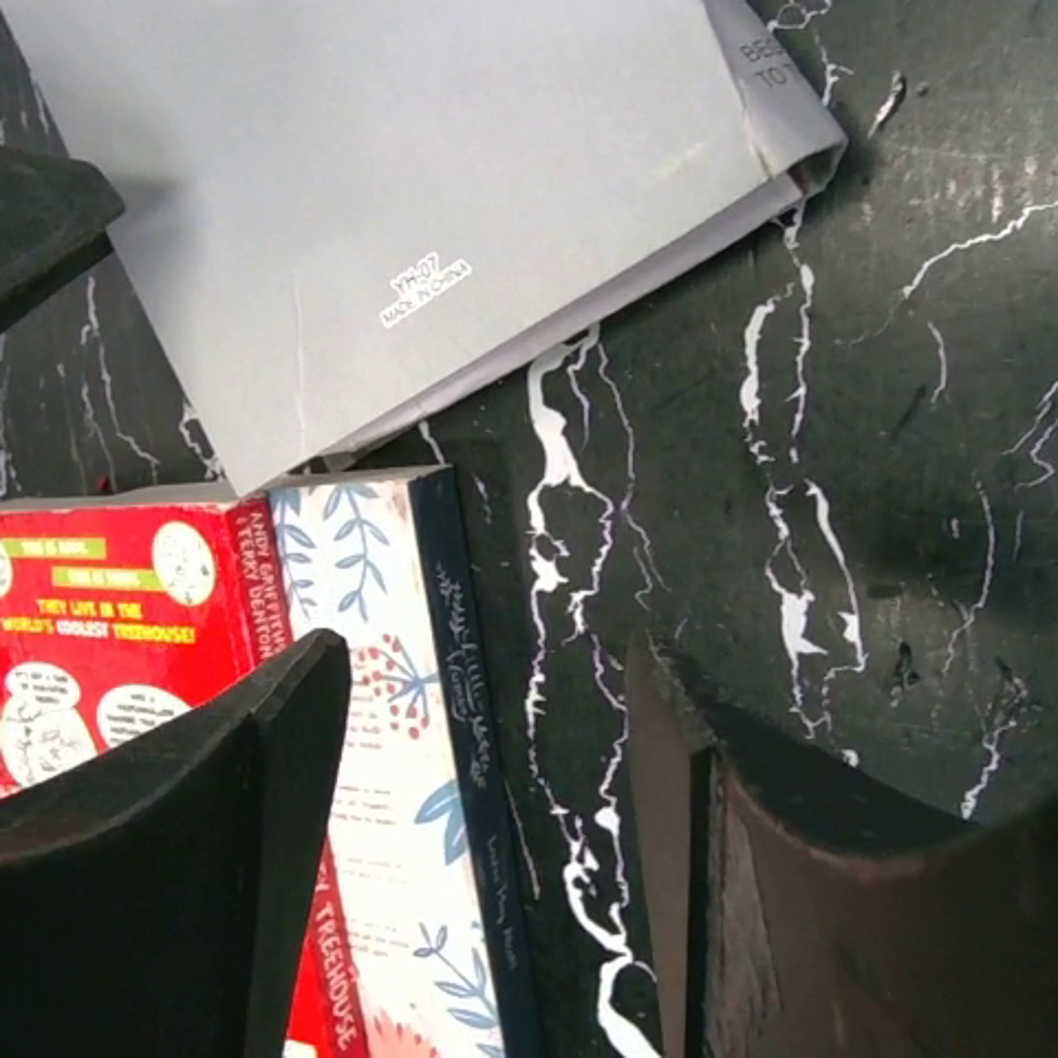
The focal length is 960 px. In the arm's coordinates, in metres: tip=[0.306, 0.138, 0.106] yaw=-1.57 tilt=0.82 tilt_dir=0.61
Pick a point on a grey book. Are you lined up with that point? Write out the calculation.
Grey book: pixel (422, 177)
Where the gripper would land if it went straight down: (699, 535)
Error right in the picture ≈ -0.049 m
Error up in the picture ≈ 0.080 m
Picture right, in the arm's axes = (cos(yaw), sin(yaw)) = (cos(-1.57), sin(-1.57)) = (0.001, -1.000)
Picture up, in the arm's axes = (-sin(yaw), cos(yaw)) = (1.000, 0.001)
Move = error right × picture right + error up × picture up = -0.049 × (0.001, -1.000) + 0.080 × (1.000, 0.001) = (0.080, 0.049) m
Target = tip + move = (0.306, 0.138) + (0.080, 0.049) = (0.386, 0.187) m
Length of the move = √(0.080² + 0.049²) = 0.094 m
Lined up (within 0.02 m)? 0.094 ≥ 0.02, so no
